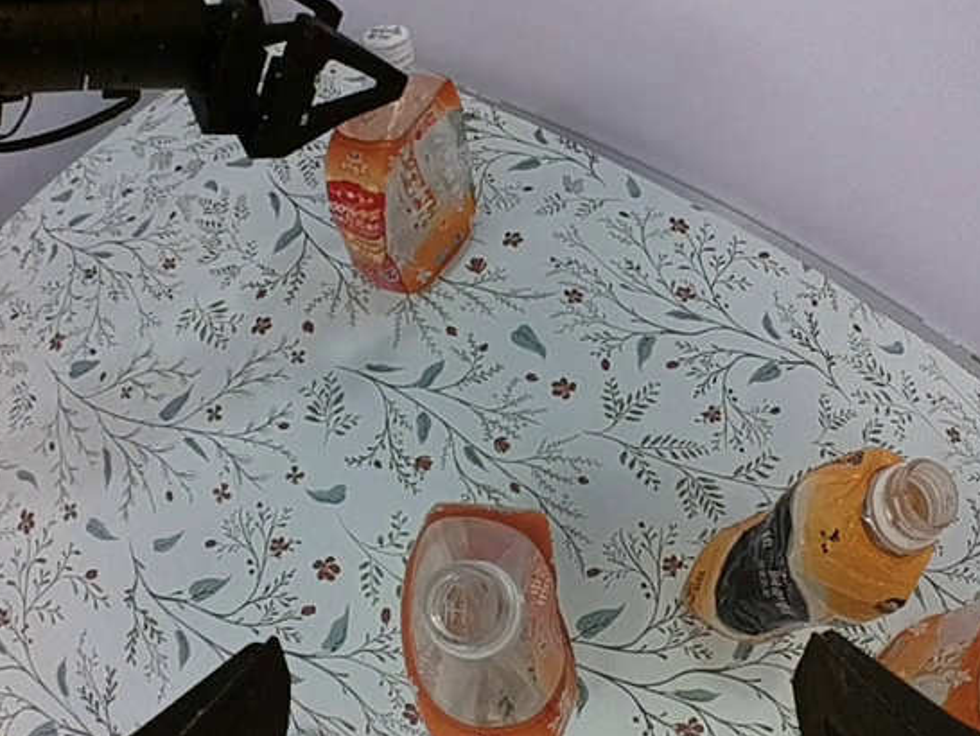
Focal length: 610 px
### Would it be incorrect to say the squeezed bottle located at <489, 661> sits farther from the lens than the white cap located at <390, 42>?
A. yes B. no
A.

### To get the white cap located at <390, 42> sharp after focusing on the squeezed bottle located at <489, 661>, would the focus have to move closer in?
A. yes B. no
B.

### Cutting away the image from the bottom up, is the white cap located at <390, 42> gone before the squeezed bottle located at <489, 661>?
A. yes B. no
B.

